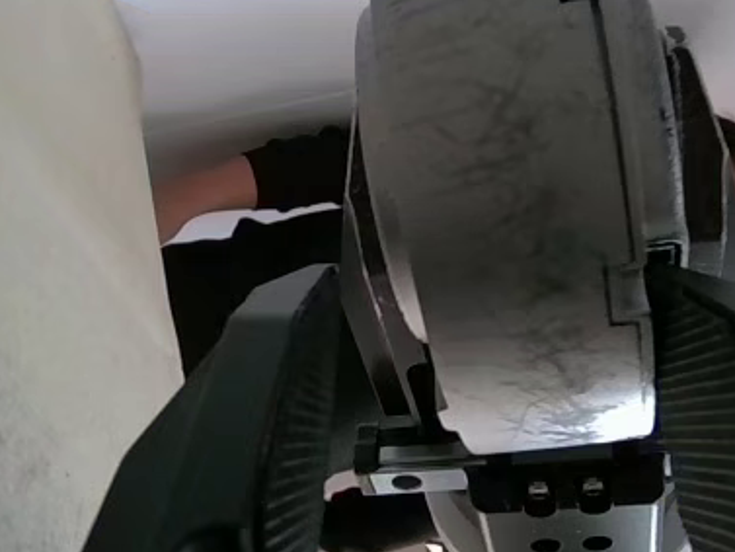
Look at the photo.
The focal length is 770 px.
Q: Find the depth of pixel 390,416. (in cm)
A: 15.6 centimeters
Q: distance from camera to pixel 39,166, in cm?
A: 41.5 centimeters
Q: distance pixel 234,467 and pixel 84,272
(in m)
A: 0.423 meters
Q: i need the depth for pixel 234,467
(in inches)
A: 2.6 inches
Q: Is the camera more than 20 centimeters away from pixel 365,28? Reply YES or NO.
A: NO
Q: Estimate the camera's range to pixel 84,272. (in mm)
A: 461 millimeters
